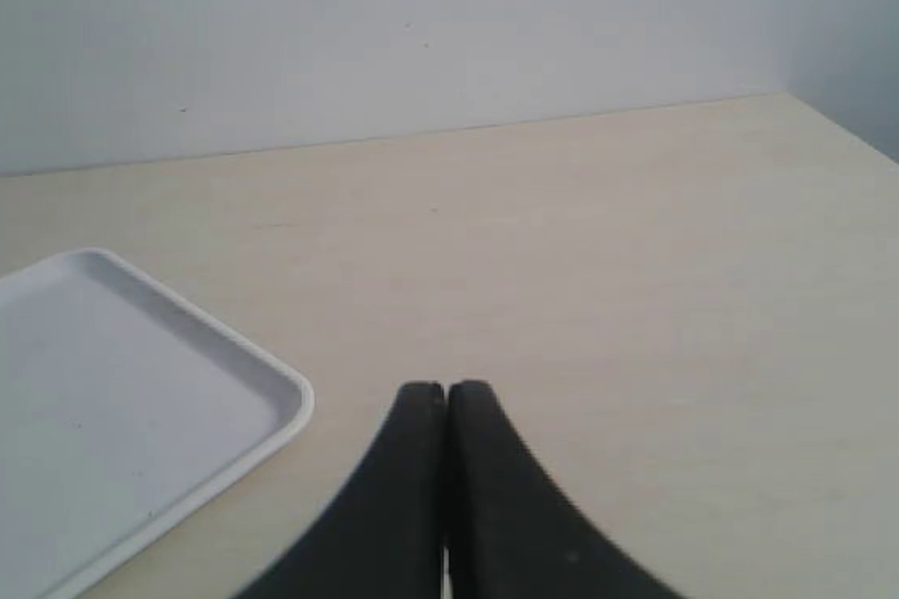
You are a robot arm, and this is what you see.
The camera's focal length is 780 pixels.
Q1. How far must the end effector move forward until its tips are level with the tray located at (107, 414) in inches? No need to be exact.
A1. 10

Q2. distance left right from fingers to the tray located at (107, 414) in inches? No need to be exact. Use signs: + is left.
A2. +7

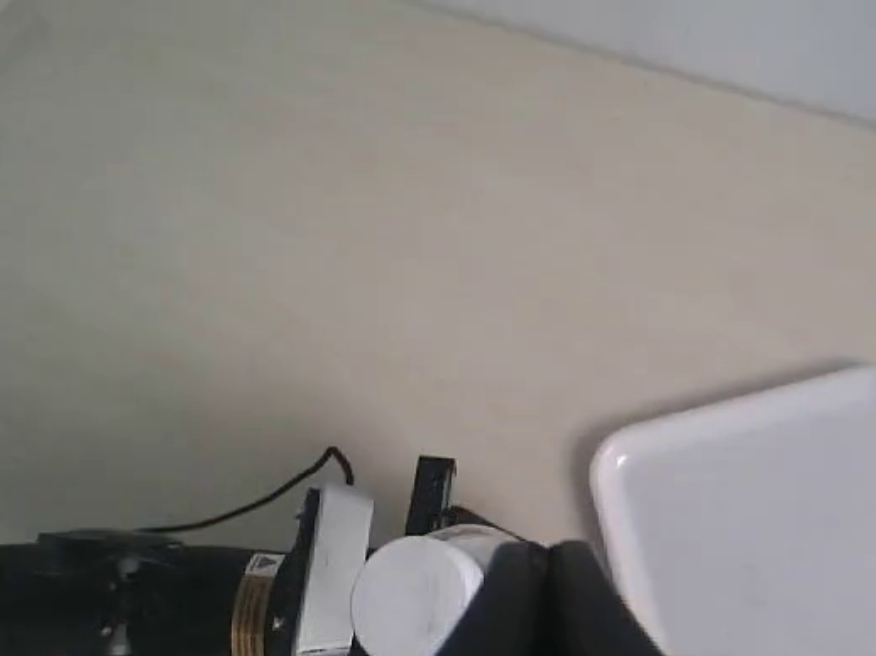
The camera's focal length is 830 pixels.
Q3. How far must the end effector move forward until its tips are level with the tray located at (809, 575) in inches? No need to be exact.
A3. 11

Q4. distance left right from fingers to the tray located at (809, 575) in inches? No need to be exact. Positive means left.
A4. -6

